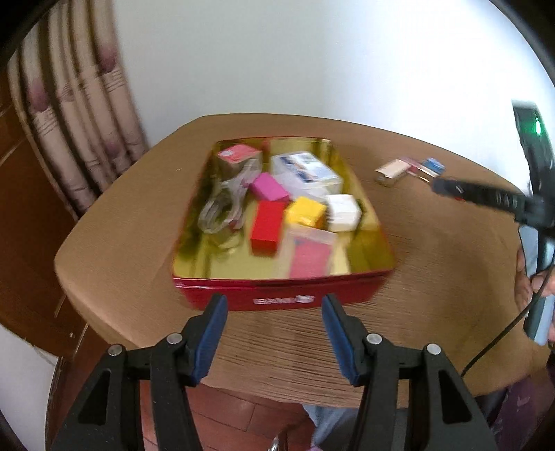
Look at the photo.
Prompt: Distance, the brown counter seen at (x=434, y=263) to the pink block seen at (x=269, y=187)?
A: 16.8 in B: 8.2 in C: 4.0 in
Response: B

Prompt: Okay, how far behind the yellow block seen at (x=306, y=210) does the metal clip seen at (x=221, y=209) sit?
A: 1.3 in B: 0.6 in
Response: A

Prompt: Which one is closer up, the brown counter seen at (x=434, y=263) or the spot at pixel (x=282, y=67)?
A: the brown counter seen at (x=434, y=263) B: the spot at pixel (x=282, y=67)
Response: A

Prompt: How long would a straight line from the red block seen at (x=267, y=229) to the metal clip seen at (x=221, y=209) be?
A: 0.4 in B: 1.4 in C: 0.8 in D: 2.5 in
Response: D

